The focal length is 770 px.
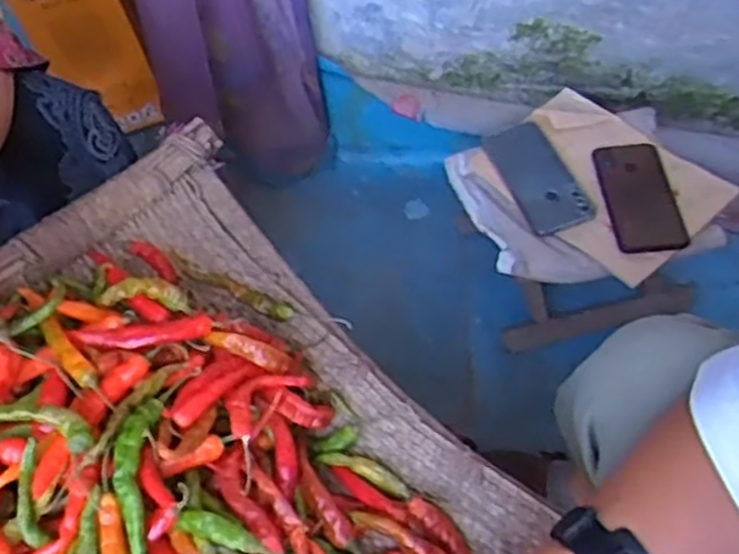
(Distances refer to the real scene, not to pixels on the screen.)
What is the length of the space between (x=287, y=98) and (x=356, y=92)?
9.7 centimetres

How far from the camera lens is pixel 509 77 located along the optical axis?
1086 mm

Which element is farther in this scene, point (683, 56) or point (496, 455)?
point (683, 56)

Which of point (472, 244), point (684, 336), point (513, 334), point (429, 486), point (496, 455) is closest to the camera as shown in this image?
point (684, 336)

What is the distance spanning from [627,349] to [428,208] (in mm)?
658

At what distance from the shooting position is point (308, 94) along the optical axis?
1.08 meters

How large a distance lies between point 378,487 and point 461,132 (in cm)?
67.3

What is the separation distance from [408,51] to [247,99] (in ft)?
0.76

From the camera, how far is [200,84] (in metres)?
1.06

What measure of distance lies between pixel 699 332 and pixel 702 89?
0.74m

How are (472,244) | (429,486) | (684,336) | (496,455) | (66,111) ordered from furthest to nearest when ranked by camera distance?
(472,244) → (496,455) → (66,111) → (429,486) → (684,336)

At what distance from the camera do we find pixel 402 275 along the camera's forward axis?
107.2 centimetres

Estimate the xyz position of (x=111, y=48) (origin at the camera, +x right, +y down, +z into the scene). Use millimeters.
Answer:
(-378, -336, 1136)

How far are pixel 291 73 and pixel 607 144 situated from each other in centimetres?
42.8

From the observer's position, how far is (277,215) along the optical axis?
43.90 inches

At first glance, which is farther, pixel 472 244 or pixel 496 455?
pixel 472 244

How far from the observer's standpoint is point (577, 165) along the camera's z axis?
3.138 feet

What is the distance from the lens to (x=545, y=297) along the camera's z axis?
100.8cm

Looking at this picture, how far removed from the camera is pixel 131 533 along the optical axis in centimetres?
48.3

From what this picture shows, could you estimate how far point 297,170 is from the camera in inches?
45.21

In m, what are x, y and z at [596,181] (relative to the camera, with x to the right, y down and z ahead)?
(0.272, -0.115, 0.925)

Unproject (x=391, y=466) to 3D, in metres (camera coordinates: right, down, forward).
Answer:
(0.016, 0.135, 0.549)

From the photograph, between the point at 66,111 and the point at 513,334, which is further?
the point at 513,334
